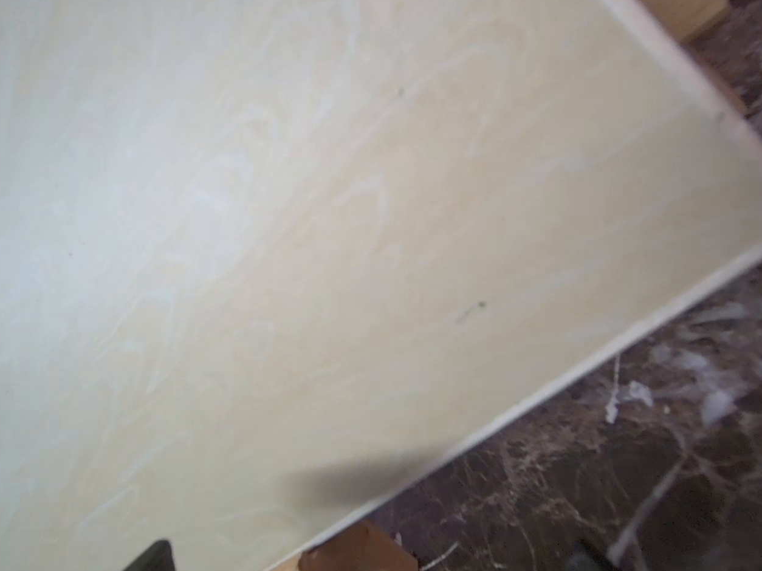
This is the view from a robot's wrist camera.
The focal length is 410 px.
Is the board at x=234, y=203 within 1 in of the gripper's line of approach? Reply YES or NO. NO
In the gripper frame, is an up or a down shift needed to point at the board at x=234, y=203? up
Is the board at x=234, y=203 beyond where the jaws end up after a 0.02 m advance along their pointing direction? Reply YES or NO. YES
